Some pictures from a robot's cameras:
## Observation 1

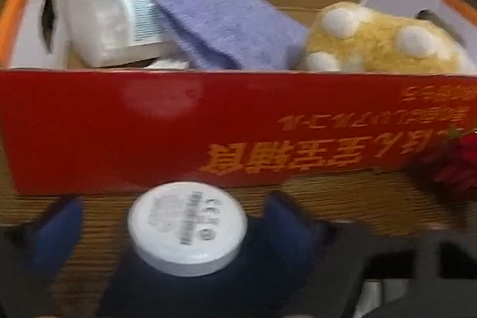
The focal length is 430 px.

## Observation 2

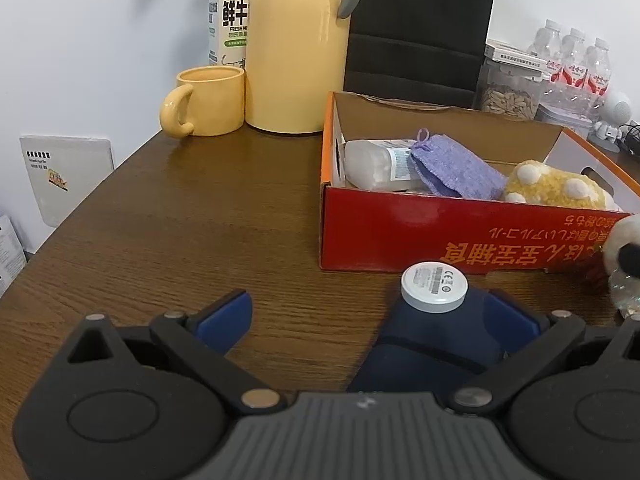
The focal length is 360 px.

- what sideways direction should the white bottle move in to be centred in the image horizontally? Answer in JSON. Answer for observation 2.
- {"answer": "left"}
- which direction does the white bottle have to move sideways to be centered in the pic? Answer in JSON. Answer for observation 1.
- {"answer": "right"}
